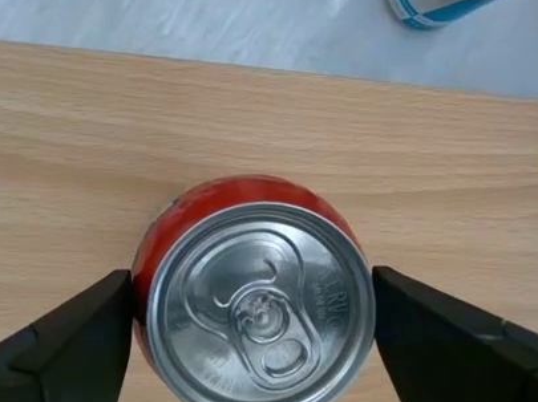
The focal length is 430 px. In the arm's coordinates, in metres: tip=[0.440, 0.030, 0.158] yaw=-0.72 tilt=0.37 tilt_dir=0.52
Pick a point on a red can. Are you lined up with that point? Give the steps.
Red can: pixel (258, 309)
Spot straight below the gripper: (251, 296)
Error right in the picture ≈ 0.001 m
Error up in the picture ≈ -0.002 m
Picture right, in the arm's axes = (cos(yaw), sin(yaw)) = (cos(-0.72), sin(-0.72)) = (0.752, -0.659)
Picture up, in the arm's axes = (-sin(yaw), cos(yaw)) = (0.659, 0.752)
Move = error right × picture right + error up × picture up = 0.001 × (0.752, -0.659) + (-0.002) × (0.659, 0.752) = (-0.001, -0.002) m
Target = tip + move = (0.440, 0.030) + (-0.001, -0.002) = (0.439, 0.028) m
Distance to move = √((-0.001)² + (-0.002)²) = 0.002 m
Lined up (within 0.02 m)? 0.002 < 0.02, so yes
